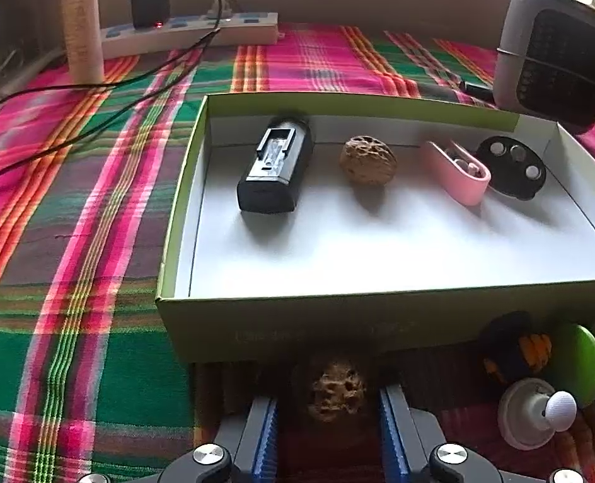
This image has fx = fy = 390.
> What's the z-distance of pixel (272, 206) from the camera?
A. 11.3 cm
B. 18.1 cm
B. 18.1 cm
> What's the z-distance of pixel (234, 36) from the camera?
A. 83.4 cm
B. 38.6 cm
B. 38.6 cm
> What's the z-distance of pixel (334, 184) from the camera?
A. 87.7 cm
B. 42.3 cm
C. 181.9 cm
D. 20.4 cm
D. 20.4 cm
> What's the z-distance of pixel (53, 338) from the camera?
A. 6.1 cm
B. 13.3 cm
B. 13.3 cm
> What's the z-distance of pixel (456, 255) from the camera?
A. 17.3 cm
B. 8.4 cm
A. 17.3 cm
> What's the z-distance of pixel (195, 38) from the camera?
A. 38.3 cm
B. 83.5 cm
A. 38.3 cm
